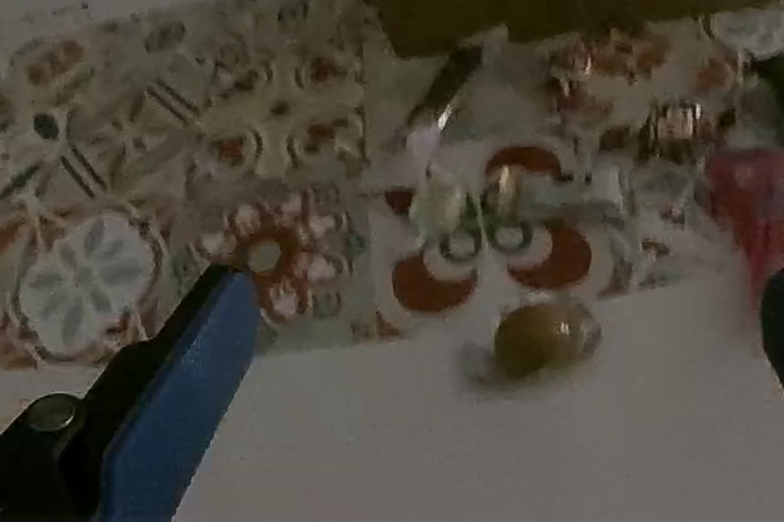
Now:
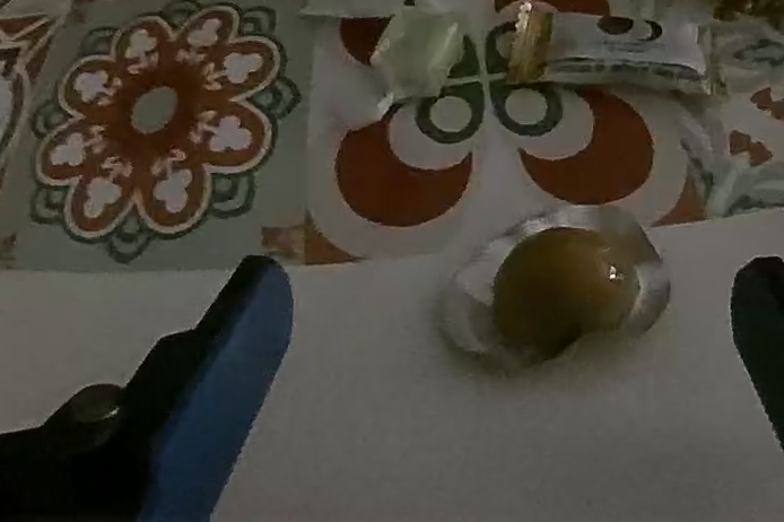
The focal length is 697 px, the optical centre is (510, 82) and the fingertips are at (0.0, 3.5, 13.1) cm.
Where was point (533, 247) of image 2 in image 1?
[515, 316]
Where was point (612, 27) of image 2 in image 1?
[560, 181]
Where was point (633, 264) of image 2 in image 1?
[579, 322]
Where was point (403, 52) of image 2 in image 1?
[428, 208]
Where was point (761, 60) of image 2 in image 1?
[666, 188]
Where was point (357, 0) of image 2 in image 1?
[393, 177]
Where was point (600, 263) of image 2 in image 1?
[557, 322]
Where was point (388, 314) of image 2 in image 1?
[428, 363]
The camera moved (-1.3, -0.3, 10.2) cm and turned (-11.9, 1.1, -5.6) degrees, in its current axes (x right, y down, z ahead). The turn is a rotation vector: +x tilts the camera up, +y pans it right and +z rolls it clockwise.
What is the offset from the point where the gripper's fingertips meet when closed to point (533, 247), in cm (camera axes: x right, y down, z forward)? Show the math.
Match in image 1: (515, 316)
Lens distortion: too large to triangulate
Estimated depth ~ 13.5 cm
Right of the camera = (x - centre x) * depth / focal length = (533 - 510) * 13.5 / 697 = 0.4 cm
Down from the camera = (y - centre y) * depth / focal length = (247 - 82) * 13.5 / 697 = 3.2 cm
Offset = (right, down, depth) - fingertips = (0.4, 3.2, 13.5) - (0.0, 3.5, 13.1) = (0.4, -0.3, 0.4) cm
Between the fingers? yes
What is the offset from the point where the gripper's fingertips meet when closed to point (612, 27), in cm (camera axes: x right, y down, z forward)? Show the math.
Match in image 1: (560, 181)
Lens distortion: small
With the camera's turn undone = (560, 181) rotated by (11.9, -1.1, 5.6) degrees = (543, 39)
Shift in x = 543 - 612 = -69 px
Pixels from centre = 543 - 510 = 33 px
Depth = (focal length * move right - pixels from centre * move ahead) / shift = (697 * (-1.3) - 33 * 10.2) / (-69) = (-906.1 - 336.6) / (-69) = -1242.7 / (-69) = 18.0 cm
Right of the camera = (x - centre x) * depth / focal length = (612 - 510) * 18.0 / 697 = 2.6 cm
Down from the camera = (y - centre y) * depth / focal length = (27 - 82) * 18.0 / 697 = -1.4 cm
Offset = (right, down, depth) - fingertips = (2.6, -1.4, 18.0) - (0.0, 3.5, 13.1) = (2.6, -4.9, 4.9) cm
Between the fingers? no
